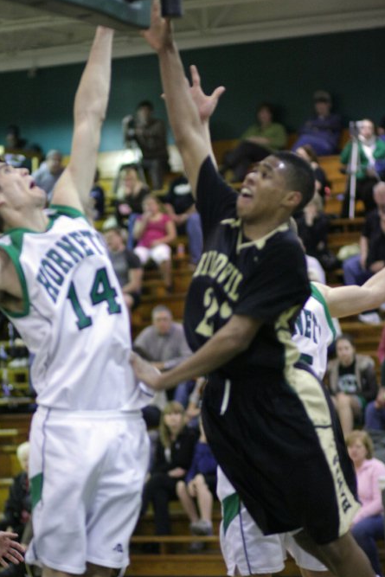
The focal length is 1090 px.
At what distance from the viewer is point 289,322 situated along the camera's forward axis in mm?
4051

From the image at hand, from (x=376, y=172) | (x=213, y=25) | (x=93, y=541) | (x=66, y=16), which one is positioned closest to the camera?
(x=66, y=16)

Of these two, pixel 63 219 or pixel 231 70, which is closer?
pixel 63 219

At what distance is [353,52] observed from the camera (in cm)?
1720

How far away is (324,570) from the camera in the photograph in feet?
16.5

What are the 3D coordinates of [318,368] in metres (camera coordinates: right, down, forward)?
(0.58, 0.36, 4.98)

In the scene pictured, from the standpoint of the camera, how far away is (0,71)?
1997cm

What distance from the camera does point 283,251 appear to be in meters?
3.91

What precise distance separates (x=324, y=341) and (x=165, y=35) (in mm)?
1741

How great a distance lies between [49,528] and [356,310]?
1.81 m

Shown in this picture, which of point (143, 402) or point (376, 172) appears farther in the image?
point (376, 172)

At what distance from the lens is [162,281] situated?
13.9 metres

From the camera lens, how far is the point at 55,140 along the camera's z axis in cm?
1955

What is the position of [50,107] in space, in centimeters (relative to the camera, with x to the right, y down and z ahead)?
(-258, -329, 1980)

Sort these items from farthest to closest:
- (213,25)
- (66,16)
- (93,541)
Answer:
(213,25) → (93,541) → (66,16)

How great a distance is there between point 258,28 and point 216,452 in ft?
47.6

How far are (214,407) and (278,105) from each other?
14185mm

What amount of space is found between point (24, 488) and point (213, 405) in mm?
6075

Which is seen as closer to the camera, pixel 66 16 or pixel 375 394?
pixel 66 16

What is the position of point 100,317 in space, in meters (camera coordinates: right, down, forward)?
(-0.33, 0.10, 3.94)

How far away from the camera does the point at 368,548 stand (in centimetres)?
831

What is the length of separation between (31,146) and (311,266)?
10.2m

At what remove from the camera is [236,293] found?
3.93 meters
